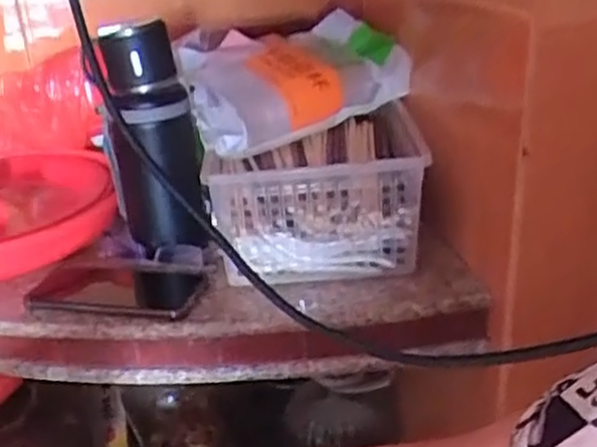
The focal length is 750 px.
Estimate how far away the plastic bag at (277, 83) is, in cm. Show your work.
Edges: (196, 122), (406, 52)
Real size ≈ 23.9 cm
Size in the image = sqrt((406 - 196)^2 + (122 - 52)^2) = 221 px
Distance from the camera = focal length * real size / size in the image = 750 * 23.9 / 221 = 81.1 cm
